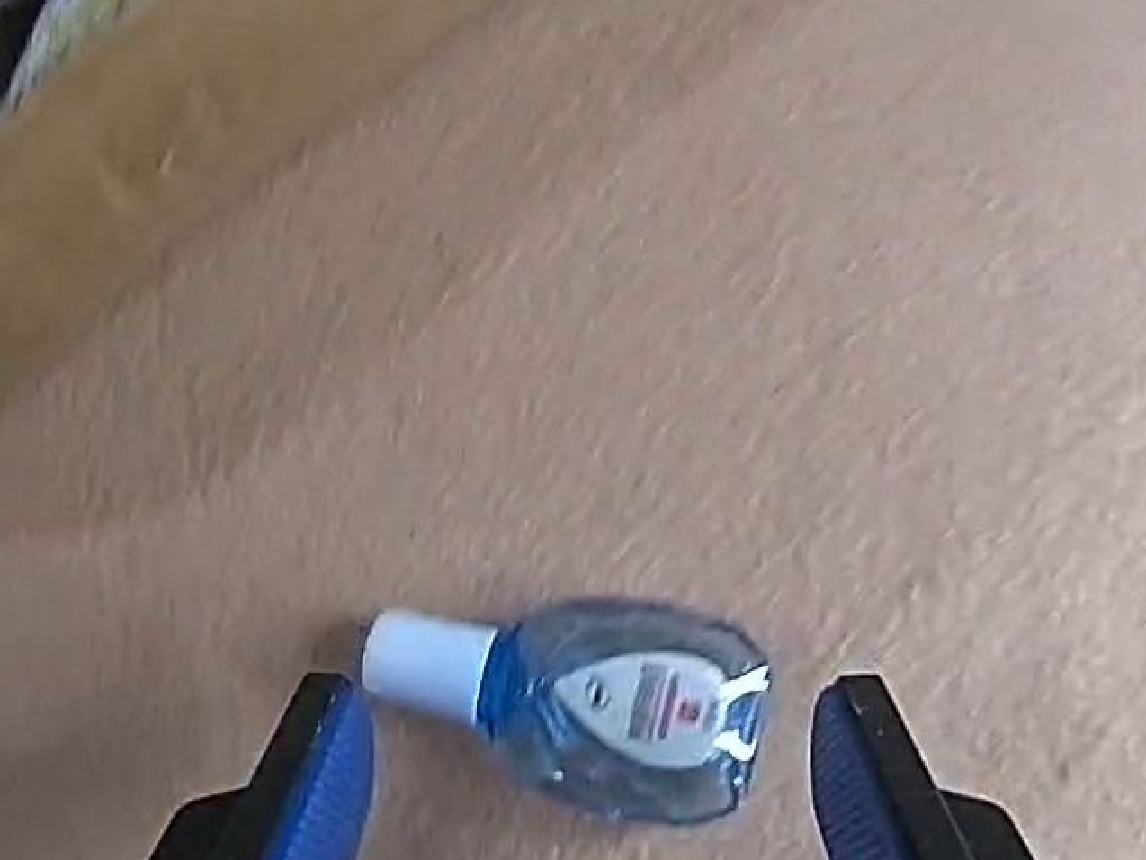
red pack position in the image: red pack not found
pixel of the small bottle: (583, 724)
